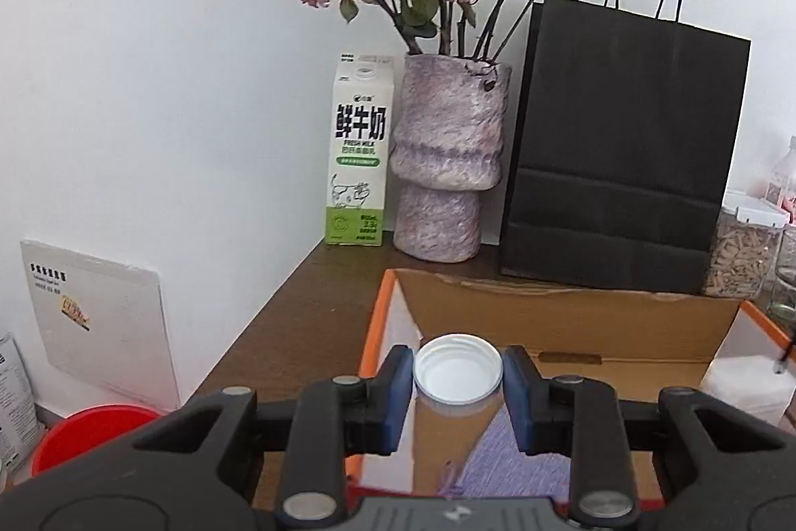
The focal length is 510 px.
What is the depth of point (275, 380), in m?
0.36
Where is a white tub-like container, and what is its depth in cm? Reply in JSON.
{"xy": [745, 384], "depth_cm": 27.2}
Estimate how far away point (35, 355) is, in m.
0.90
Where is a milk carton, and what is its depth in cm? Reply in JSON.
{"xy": [360, 160], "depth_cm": 58.8}
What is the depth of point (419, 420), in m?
0.33
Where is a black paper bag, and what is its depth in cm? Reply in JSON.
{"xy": [626, 160], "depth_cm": 55.1}
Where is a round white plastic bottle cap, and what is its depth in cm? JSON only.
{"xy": [458, 368], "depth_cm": 15.2}
